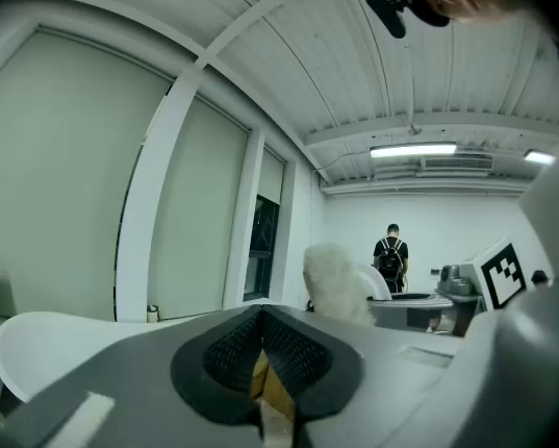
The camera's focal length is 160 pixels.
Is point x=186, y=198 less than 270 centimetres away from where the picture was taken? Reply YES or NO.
YES
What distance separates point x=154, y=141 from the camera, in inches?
Somewhere near 33.2 inches.
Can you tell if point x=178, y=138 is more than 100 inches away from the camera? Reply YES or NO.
NO
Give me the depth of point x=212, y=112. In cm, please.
That's 138.7 centimetres.
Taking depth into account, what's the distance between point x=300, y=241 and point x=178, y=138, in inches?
My estimate is 83.7 inches.
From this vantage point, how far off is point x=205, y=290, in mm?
Approximately 1338 millimetres.
